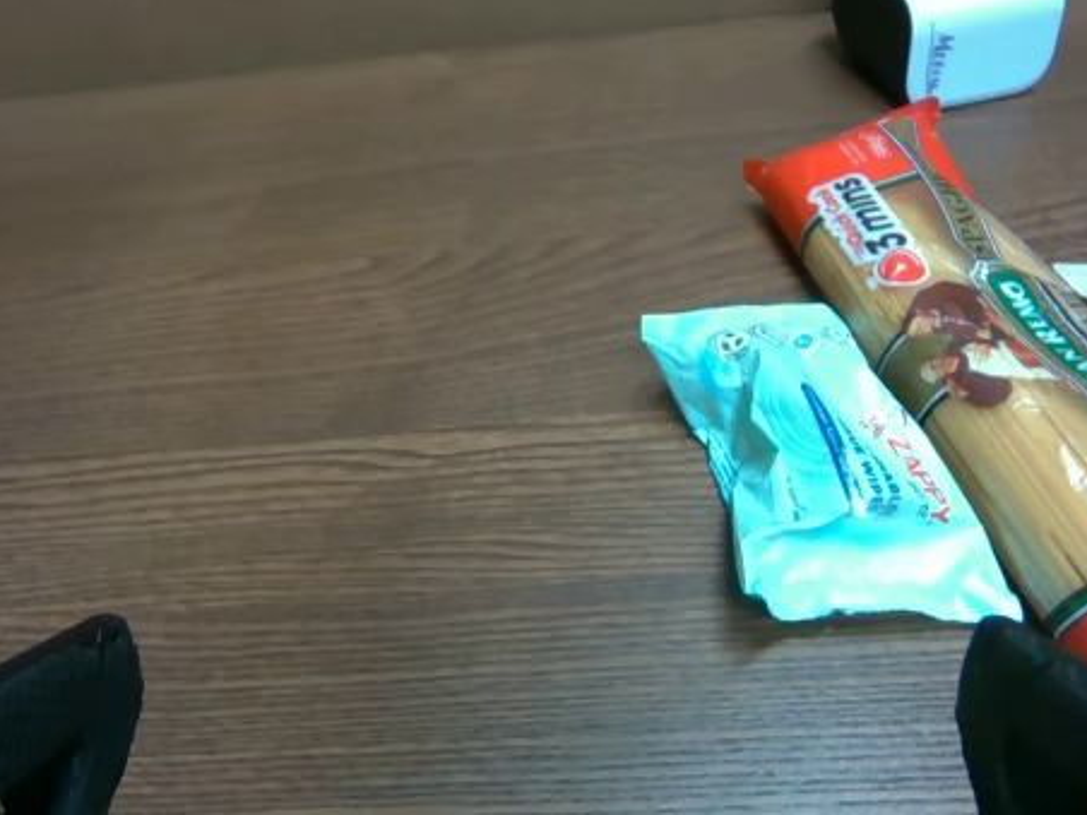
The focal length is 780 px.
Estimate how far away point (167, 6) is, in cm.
59.2
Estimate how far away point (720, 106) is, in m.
0.478
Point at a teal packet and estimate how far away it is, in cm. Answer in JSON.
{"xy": [859, 534], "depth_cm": 23.4}
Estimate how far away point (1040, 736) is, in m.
0.072
